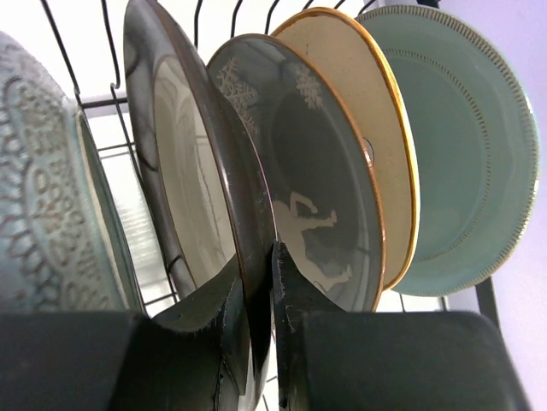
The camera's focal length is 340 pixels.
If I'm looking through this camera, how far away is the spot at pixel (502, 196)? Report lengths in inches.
It's roughly 8.0in from the lens.
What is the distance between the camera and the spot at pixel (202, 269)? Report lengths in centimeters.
Looks like 24.0cm.
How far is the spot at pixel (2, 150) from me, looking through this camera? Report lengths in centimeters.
About 10.0cm from the camera.
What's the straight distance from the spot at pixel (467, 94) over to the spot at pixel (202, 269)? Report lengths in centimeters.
I'd say 20.6cm.
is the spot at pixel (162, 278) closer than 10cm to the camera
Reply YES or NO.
NO
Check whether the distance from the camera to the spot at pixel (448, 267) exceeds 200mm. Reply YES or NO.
YES
